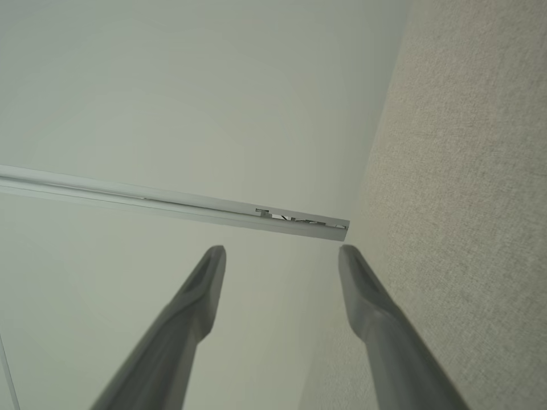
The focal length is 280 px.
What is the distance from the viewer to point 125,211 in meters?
0.730

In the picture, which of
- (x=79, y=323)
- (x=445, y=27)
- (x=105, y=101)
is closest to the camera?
(x=445, y=27)

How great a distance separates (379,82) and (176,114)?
479mm

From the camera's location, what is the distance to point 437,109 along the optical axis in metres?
0.269

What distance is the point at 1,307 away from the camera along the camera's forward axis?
0.773 meters

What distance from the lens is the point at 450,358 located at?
17.1 centimetres

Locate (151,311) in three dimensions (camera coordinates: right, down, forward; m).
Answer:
(-0.356, 0.308, 0.796)

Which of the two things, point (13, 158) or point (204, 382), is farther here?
point (204, 382)

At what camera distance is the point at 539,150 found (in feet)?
0.491

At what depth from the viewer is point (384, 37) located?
2.084ft

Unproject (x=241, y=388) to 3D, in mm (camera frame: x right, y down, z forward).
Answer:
(-108, 608, 884)

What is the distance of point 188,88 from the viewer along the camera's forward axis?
2.204ft

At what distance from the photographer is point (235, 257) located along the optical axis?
2.524 feet

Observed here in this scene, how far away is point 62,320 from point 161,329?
0.980 m

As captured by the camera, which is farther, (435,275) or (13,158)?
(13,158)

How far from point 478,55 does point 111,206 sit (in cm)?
76.1

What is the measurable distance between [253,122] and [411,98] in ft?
1.362

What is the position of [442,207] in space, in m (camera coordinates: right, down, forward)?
(0.136, 0.002, 0.224)

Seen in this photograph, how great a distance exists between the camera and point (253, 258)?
77.5 cm

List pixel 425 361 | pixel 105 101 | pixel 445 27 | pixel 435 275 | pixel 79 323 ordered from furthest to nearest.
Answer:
pixel 79 323
pixel 105 101
pixel 445 27
pixel 435 275
pixel 425 361

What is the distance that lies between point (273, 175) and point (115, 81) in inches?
16.51

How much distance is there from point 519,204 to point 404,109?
0.237 m

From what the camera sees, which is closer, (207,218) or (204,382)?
(207,218)
